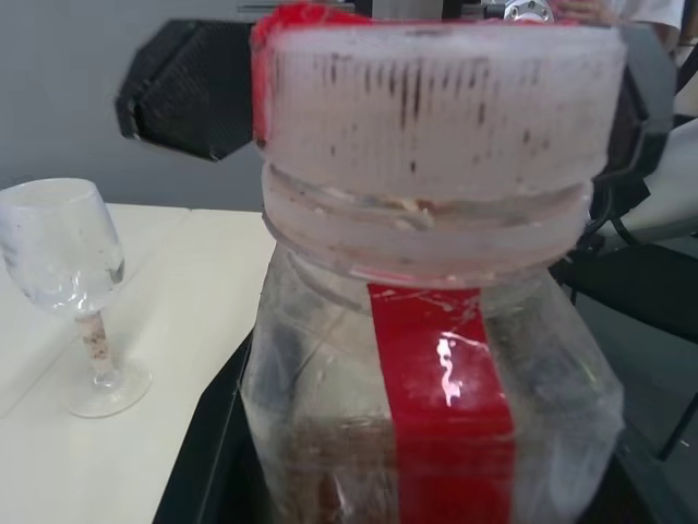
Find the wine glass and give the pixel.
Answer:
(76, 295)

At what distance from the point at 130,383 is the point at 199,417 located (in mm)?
345

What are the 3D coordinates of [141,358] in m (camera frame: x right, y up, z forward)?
(-0.186, -0.086, 0.383)

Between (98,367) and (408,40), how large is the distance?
1.302 feet

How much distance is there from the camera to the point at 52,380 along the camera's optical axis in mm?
357

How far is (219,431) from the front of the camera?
0.061 m

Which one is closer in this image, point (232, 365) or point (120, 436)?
point (232, 365)

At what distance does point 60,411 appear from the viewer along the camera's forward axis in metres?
0.333

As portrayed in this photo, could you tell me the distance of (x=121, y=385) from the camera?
1.169 feet

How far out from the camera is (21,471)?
292mm

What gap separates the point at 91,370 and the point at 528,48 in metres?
0.416

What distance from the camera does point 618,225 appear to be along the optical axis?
308 millimetres

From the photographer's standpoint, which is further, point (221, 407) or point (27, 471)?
point (27, 471)

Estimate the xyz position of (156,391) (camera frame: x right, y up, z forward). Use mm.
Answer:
(-160, -107, 356)

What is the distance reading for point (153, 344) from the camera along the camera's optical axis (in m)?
0.401

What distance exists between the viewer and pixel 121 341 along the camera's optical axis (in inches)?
15.80

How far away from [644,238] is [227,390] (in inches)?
13.33
